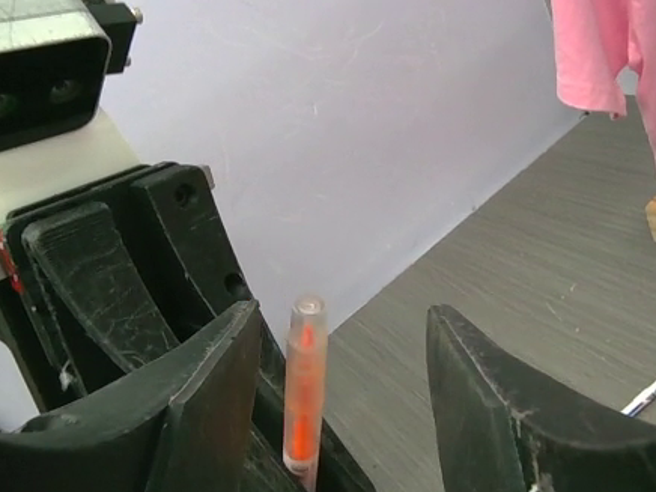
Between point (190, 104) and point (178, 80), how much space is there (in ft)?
0.10

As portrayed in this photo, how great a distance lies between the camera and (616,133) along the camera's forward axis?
0.86 m

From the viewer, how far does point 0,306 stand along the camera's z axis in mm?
177

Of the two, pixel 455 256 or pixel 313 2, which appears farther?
pixel 455 256

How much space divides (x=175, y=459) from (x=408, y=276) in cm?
78.7

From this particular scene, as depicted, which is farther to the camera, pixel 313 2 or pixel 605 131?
pixel 605 131

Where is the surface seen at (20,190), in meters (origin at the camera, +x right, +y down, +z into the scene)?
(-0.091, -0.017, 0.178)

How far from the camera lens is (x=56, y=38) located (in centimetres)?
15.3

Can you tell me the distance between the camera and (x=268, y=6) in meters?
0.74

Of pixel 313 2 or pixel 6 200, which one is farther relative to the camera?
pixel 313 2

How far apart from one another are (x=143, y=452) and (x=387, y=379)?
668 millimetres

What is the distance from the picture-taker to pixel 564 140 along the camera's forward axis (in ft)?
2.99

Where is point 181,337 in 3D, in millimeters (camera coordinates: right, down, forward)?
(-47, 29, 192)

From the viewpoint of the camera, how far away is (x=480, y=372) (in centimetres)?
9.5

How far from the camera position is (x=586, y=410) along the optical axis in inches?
3.09

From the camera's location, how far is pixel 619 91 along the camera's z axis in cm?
51.1

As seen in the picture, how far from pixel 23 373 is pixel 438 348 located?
137 mm

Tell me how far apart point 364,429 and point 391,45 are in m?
0.52

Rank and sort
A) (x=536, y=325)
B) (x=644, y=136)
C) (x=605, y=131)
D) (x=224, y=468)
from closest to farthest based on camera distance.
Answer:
(x=224, y=468)
(x=536, y=325)
(x=644, y=136)
(x=605, y=131)

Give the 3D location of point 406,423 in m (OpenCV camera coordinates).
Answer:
(0.087, 0.195, 0.647)

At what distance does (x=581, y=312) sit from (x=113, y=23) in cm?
59.2

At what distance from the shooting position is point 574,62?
48.8 centimetres

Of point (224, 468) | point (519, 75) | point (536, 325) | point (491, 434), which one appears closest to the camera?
point (491, 434)
